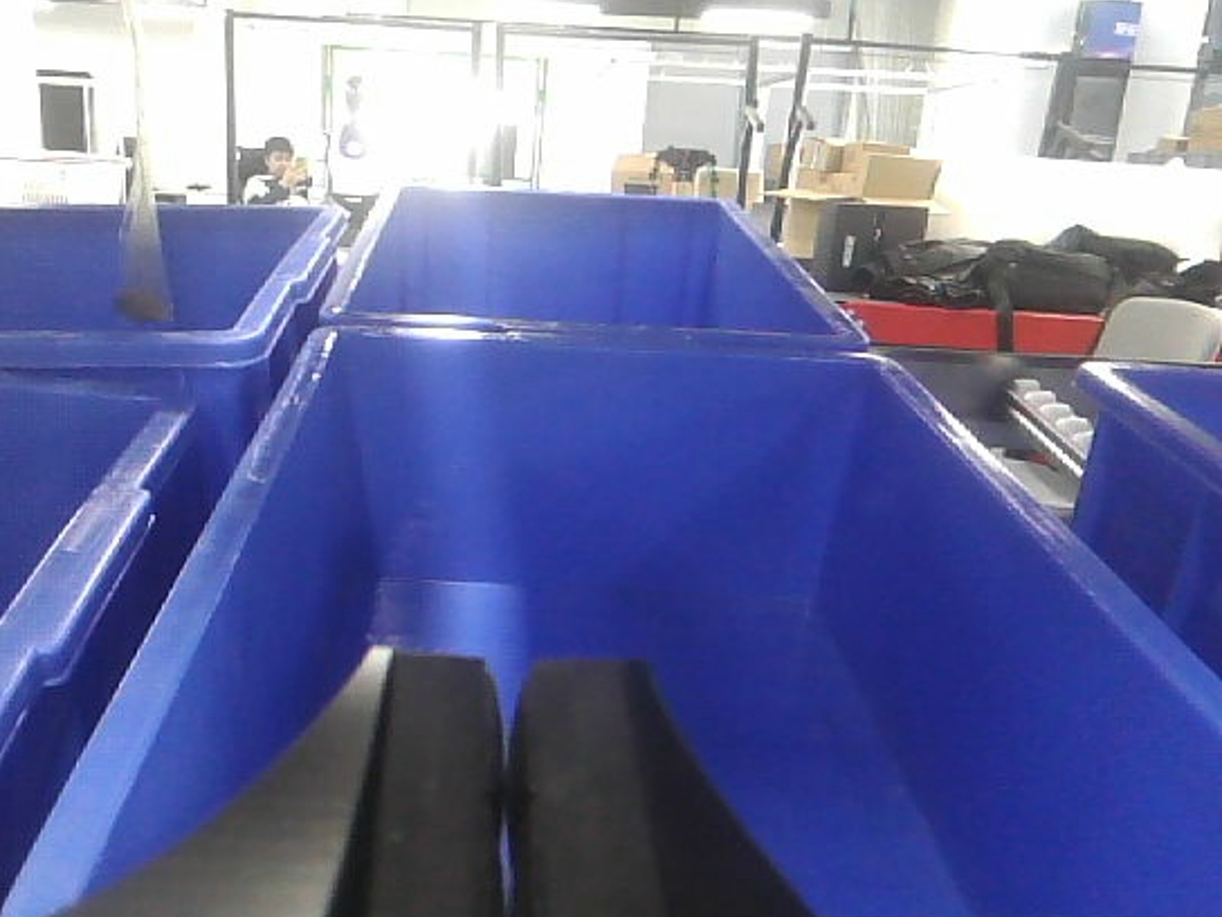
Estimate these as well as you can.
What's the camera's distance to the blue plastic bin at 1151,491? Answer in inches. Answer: 23.8 inches.
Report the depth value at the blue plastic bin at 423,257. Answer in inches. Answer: 42.8 inches.
